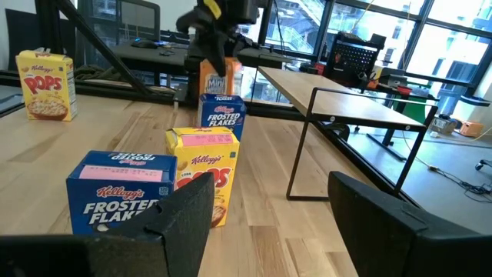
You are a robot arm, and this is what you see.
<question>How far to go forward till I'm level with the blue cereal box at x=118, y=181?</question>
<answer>~6.0cm.</answer>
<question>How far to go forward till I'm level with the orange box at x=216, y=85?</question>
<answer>~41.0cm.</answer>
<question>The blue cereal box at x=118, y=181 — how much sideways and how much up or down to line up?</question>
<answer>Left 10.6cm, down 3.6cm.</answer>
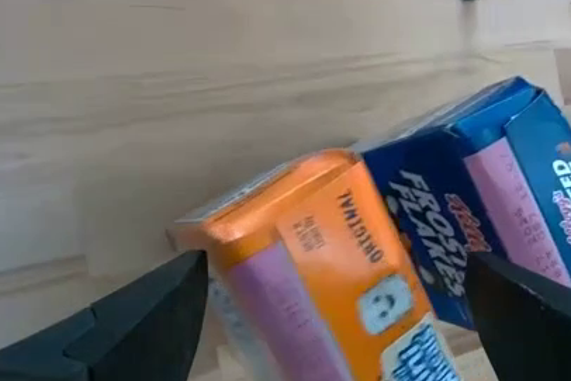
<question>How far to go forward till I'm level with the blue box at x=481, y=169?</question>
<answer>~2.0cm.</answer>
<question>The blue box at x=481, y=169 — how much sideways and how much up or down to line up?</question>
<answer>Right 3.8cm, up 2.0cm.</answer>
